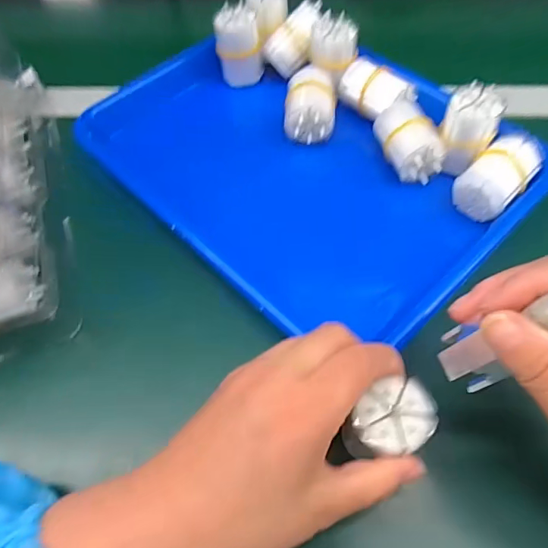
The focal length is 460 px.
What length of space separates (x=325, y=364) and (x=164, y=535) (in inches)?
3.79

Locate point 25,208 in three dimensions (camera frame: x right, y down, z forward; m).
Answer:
(-0.184, -0.048, 0.344)

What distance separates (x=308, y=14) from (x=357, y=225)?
19.8 cm

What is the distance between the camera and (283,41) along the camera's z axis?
0.41 metres

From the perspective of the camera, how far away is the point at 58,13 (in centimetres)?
190.4

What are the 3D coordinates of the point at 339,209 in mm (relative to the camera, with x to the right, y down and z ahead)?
(54, -53, 372)

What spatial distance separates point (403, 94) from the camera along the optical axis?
1.216ft

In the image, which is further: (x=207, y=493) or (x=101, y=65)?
(x=101, y=65)

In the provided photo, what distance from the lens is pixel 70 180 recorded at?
1.338ft

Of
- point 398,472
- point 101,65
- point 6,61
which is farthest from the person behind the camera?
point 101,65

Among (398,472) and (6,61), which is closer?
(398,472)

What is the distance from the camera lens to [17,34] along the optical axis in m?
1.77

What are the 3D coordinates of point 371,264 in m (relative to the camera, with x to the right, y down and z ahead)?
(0.075, -0.007, 0.348)

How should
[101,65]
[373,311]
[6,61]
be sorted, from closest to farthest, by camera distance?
1. [373,311]
2. [6,61]
3. [101,65]

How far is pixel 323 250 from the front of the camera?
35.7cm

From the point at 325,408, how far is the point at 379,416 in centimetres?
4.1

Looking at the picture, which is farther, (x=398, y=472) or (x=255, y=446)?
(x=398, y=472)

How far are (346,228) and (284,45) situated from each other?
0.596 feet

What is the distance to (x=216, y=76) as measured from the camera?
447 millimetres

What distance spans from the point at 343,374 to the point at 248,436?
50mm

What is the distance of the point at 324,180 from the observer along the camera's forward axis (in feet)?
1.27

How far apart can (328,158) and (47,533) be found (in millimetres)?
329

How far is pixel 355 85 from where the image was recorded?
0.39m
